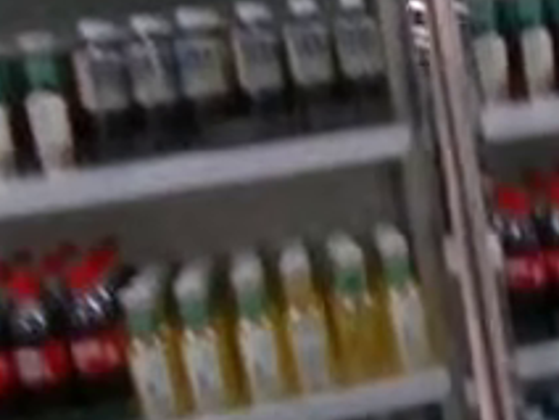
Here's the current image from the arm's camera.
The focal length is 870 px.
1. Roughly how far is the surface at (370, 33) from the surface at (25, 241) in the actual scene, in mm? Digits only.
683
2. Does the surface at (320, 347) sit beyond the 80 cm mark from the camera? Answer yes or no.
Yes.
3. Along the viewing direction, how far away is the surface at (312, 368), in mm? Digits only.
1259
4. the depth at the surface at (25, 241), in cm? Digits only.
156.1
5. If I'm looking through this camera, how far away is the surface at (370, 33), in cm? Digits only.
126.6
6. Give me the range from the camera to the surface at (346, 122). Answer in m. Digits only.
1.285
